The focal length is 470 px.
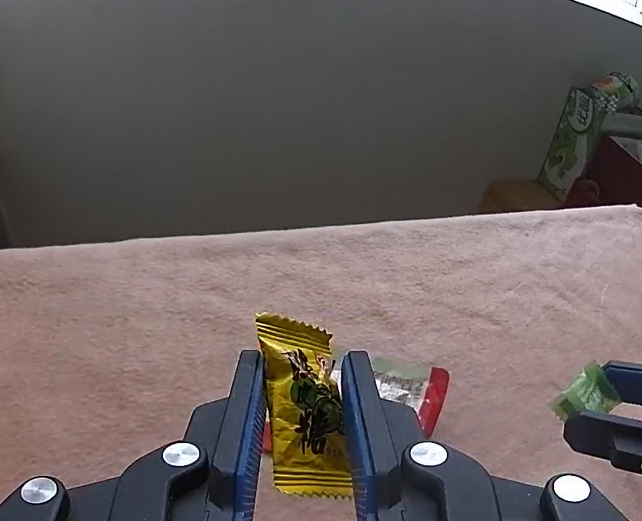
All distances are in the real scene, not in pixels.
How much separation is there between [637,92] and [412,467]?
1046 millimetres

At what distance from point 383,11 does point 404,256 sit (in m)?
0.491

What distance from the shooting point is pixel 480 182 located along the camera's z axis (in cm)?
96.1

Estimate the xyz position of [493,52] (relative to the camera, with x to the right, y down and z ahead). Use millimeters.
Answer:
(317, -374, 755)

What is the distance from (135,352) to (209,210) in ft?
1.930

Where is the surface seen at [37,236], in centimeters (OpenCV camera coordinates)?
(-51.7, -4.0, 75.1)

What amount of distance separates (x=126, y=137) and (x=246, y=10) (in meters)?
0.273

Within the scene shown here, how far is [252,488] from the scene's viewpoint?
0.078m

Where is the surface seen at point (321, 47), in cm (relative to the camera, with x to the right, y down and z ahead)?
(0.2, -32.9, 67.7)

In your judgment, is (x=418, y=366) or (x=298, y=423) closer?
(x=298, y=423)

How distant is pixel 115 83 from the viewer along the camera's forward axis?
62.2 cm

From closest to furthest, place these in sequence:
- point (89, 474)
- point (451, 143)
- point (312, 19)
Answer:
point (89, 474)
point (312, 19)
point (451, 143)

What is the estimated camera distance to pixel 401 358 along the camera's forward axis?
28.4 cm

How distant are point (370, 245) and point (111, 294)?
0.636 ft

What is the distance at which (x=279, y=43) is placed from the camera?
655mm

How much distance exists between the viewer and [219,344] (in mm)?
275

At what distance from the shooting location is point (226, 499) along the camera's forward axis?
0.233 feet

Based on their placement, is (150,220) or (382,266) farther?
(150,220)

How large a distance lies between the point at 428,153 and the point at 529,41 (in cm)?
30.2

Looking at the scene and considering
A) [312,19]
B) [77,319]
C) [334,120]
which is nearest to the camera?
[77,319]

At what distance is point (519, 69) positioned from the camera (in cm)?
79.2

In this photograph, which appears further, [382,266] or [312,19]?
[312,19]

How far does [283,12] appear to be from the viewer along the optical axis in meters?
0.624
